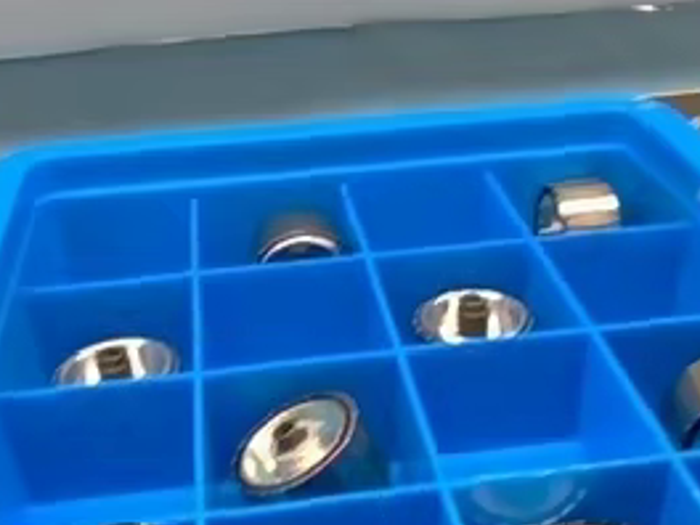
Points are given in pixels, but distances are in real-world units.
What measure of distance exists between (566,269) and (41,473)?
0.545ft

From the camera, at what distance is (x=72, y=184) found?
35.0cm

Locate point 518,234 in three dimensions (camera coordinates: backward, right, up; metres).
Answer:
(-0.330, 0.053, 0.008)

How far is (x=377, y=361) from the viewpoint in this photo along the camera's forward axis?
0.869 feet

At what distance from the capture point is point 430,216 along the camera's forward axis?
36.7 centimetres

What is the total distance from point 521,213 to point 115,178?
0.138 meters

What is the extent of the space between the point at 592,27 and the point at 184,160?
374 millimetres

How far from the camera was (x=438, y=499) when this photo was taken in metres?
0.217

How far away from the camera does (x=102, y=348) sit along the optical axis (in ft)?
0.945

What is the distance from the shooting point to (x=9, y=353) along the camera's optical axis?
27.8 cm

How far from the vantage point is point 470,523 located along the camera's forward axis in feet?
0.722

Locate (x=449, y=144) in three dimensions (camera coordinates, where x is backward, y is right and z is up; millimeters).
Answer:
(-364, 35, 39)

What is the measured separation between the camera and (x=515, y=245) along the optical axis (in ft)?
1.043

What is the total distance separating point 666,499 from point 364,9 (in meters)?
0.472

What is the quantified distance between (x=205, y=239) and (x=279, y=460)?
126mm

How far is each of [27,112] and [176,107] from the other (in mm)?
74

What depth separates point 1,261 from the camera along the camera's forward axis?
293 mm

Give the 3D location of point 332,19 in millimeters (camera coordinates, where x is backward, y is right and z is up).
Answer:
(-646, -9, 142)
